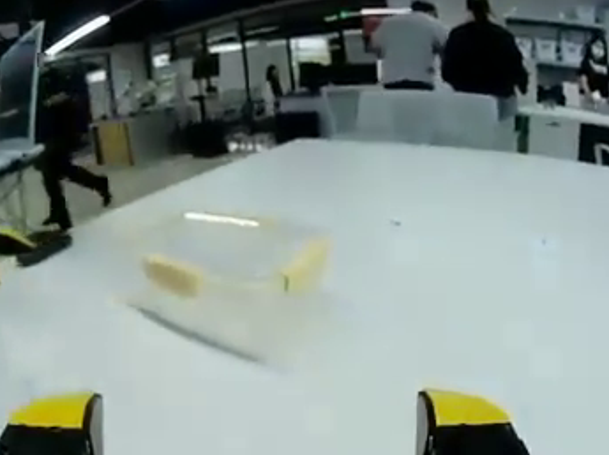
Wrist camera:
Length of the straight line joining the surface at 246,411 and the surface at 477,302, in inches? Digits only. 9.1
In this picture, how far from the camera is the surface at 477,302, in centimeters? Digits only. 32.4
